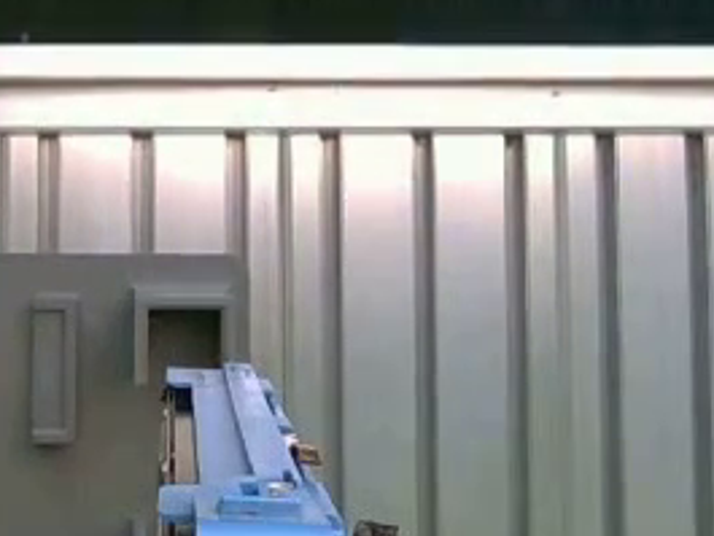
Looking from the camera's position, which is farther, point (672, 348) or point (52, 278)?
point (672, 348)

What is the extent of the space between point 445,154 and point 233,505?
33.4 cm

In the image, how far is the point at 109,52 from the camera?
17.05 inches

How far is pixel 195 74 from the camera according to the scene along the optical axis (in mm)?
441

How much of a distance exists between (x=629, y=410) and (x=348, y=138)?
0.545ft

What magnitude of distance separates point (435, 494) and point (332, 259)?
10.7 centimetres

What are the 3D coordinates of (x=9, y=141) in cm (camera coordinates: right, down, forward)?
(-14.5, -5.2, 42.8)

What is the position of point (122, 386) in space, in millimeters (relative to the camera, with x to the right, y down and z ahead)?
(-96, 48, 433)

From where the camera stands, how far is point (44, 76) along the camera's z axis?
1.405 ft

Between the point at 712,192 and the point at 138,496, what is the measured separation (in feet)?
0.907

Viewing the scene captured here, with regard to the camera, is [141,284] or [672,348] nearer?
[141,284]

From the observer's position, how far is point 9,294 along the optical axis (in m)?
0.422

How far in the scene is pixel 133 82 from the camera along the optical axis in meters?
0.436

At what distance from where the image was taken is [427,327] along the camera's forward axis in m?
0.468

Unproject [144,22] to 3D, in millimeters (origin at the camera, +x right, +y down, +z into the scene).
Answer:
(-250, -289, 1222)

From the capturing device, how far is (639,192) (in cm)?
48.2

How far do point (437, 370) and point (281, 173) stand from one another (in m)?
0.106

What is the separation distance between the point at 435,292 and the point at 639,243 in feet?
0.299

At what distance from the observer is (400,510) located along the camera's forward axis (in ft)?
1.540

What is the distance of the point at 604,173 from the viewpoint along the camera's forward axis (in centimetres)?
48.0
